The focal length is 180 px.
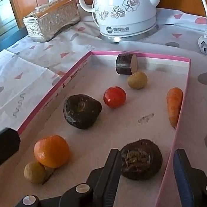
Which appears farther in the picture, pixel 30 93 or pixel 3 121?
pixel 30 93

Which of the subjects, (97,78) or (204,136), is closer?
(204,136)

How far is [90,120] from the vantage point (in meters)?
0.22

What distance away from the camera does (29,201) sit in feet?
0.23

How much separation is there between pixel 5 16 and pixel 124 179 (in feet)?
12.89

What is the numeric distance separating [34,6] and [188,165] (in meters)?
1.20

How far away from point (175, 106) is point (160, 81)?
68 millimetres

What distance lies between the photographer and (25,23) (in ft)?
1.77

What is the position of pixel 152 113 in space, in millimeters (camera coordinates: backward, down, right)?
(-223, 12, 62)

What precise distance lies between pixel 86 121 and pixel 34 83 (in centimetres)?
19.4

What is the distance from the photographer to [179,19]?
0.39 metres

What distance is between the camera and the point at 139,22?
0.37m

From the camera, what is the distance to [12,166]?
209 millimetres

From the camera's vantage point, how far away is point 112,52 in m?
0.31

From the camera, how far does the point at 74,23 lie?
583 millimetres

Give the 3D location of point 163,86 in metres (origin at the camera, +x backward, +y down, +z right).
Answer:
(-0.253, -0.025, 0.085)

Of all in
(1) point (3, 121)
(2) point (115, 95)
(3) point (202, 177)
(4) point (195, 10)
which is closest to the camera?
(3) point (202, 177)
